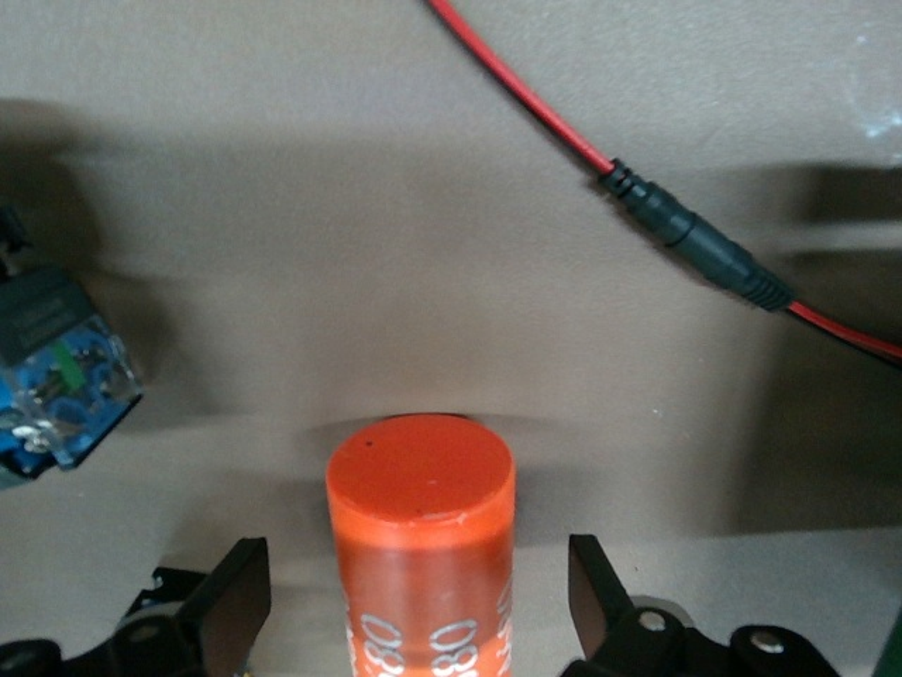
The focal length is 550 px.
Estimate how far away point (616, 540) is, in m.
0.178
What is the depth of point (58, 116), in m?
0.119
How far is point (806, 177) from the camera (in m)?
0.135
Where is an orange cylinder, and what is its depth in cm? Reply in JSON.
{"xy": [419, 543], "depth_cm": 11.8}
